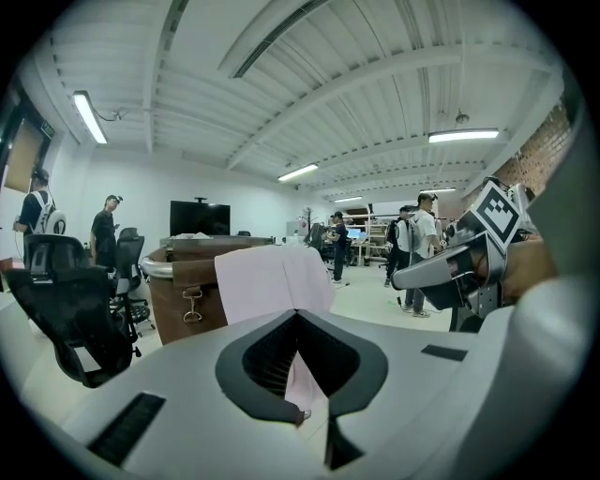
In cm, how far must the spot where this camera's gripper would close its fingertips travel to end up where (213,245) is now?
46.4

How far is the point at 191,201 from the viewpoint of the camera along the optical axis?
2606mm

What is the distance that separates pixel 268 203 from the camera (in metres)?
4.123

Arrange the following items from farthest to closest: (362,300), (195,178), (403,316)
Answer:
(195,178) → (362,300) → (403,316)

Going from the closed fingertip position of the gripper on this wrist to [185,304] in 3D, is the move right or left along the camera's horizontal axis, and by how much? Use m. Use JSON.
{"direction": "left", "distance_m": 0.209}

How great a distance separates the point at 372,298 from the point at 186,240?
2624 mm

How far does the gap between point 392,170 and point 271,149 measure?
10.936 feet

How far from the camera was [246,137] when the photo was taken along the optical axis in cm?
222.7

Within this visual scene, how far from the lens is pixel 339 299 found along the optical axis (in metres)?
2.213

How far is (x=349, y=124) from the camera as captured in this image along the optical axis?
6.208 ft

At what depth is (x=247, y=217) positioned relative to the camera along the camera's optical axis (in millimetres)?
3635

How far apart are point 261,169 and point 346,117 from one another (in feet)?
8.541

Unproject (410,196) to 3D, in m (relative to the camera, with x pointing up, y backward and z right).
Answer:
(1.435, -3.994, 3.864)

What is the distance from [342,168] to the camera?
11.732ft

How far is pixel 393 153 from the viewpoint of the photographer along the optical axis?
100.63 inches

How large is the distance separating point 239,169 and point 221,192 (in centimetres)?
82.6

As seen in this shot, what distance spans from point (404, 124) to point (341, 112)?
43.85 inches

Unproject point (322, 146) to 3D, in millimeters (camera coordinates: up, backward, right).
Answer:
(1916, -2634, 537)

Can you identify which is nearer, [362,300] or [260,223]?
[362,300]

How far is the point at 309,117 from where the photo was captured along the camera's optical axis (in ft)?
5.939

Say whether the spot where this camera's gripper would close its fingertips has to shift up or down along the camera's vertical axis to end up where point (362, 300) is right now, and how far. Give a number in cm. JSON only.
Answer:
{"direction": "down", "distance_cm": 99.0}

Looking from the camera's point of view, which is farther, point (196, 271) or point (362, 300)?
point (362, 300)

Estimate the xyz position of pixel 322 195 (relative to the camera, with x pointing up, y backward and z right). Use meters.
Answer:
(1.557, -4.975, 0.932)

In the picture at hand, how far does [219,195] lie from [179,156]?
1.300m

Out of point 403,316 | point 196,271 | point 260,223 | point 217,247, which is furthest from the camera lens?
point 260,223

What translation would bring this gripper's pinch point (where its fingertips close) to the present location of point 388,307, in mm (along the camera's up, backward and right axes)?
(-1008, -1693, 1377)

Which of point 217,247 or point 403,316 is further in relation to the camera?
point 403,316
